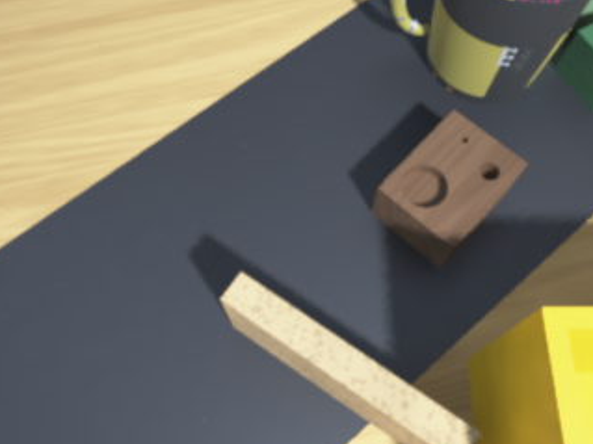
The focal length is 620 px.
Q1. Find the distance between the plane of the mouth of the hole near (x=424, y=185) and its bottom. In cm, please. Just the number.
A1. 1

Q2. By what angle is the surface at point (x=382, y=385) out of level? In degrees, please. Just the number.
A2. 0

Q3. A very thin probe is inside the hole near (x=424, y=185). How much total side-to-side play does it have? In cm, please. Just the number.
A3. 3

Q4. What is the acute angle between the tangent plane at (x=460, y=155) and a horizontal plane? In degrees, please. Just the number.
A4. 0

